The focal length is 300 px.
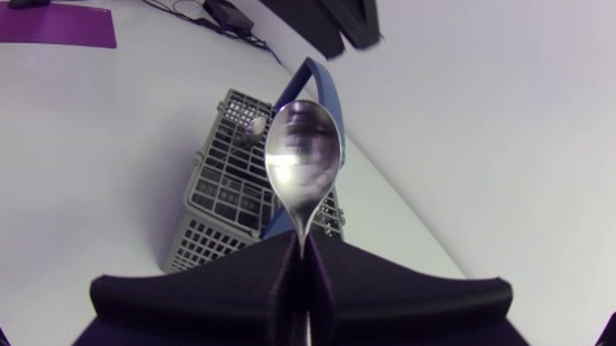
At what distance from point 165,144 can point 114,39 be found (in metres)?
0.344

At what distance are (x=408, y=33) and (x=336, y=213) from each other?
1.904ft

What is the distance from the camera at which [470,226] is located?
614 millimetres

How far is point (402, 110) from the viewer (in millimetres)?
701

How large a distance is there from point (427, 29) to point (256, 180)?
0.608 m

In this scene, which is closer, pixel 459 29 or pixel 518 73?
pixel 518 73

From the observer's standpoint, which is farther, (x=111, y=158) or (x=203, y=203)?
(x=111, y=158)

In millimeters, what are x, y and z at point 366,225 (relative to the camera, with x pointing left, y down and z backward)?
(-109, 98, -541)

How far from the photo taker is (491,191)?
1.891 ft

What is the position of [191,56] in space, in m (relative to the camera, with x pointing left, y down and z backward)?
(0.282, -0.279, -0.640)

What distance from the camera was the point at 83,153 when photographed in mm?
297

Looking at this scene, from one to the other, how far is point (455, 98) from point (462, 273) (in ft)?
1.372

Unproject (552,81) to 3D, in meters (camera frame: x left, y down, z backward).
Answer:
(-0.520, -0.185, -0.449)

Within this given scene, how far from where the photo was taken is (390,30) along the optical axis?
68.9 centimetres

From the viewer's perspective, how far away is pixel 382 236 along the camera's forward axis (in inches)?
21.28

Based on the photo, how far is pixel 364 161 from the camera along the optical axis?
2.425 feet

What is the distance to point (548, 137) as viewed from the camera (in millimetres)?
475

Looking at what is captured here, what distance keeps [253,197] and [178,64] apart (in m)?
0.486

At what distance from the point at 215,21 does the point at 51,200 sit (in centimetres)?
91.7

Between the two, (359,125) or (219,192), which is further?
(359,125)

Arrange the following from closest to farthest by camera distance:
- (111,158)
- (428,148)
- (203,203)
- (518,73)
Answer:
(203,203), (111,158), (518,73), (428,148)

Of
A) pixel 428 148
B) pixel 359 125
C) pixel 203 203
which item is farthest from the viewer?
pixel 359 125

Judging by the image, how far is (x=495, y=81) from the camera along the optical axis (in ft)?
1.773
